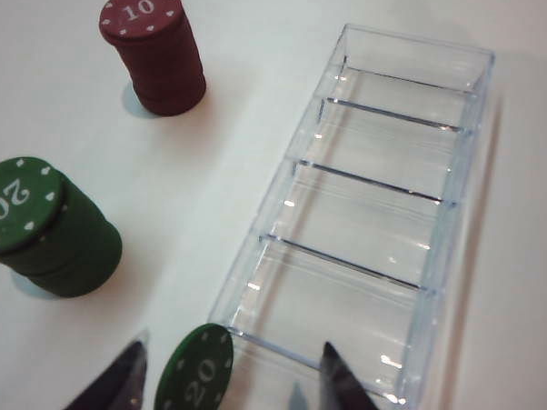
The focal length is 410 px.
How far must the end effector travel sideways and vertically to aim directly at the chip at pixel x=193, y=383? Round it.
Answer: 2 cm left; 4 cm down
